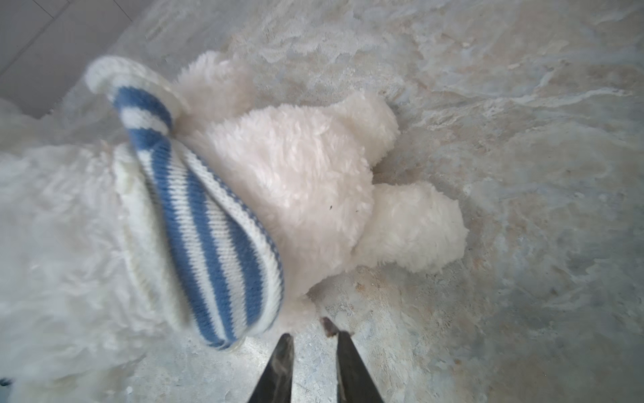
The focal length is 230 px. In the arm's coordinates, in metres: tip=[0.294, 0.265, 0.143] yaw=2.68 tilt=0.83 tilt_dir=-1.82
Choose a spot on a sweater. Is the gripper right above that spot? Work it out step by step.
Sweater: pixel (215, 244)
Going straight down, the gripper lands at: (338, 321)
Error right in the image ≈ -0.036 m
Error up in the image ≈ 0.039 m
Image right, in the arm's axes = (cos(yaw), sin(yaw)) = (cos(2.68), sin(2.68)) = (-0.895, 0.445)
Image up, in the arm's axes = (-sin(yaw), cos(yaw)) = (-0.445, -0.895)
Move = error right × image right + error up × image up = -0.036 × (-0.895, 0.445) + 0.039 × (-0.445, -0.895) = (0.015, -0.051) m
Target = tip + move = (0.294, 0.265) + (0.015, -0.051) = (0.309, 0.214) m
Length of the move = √(0.015² + (-0.051)²) = 0.053 m
Lined up (within 0.02 m)? 0.053 ≥ 0.02, so no
